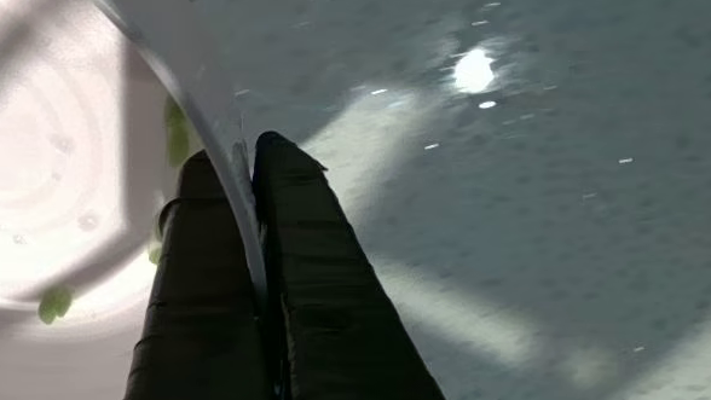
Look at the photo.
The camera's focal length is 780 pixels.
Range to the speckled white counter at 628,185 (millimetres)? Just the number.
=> 203
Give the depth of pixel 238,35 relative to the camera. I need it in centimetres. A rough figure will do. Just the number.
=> 18
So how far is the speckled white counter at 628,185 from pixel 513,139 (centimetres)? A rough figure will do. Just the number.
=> 3
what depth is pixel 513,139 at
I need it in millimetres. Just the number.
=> 196
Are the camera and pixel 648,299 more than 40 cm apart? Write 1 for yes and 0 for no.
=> 0
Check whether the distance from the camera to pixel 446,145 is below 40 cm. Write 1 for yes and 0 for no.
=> 1
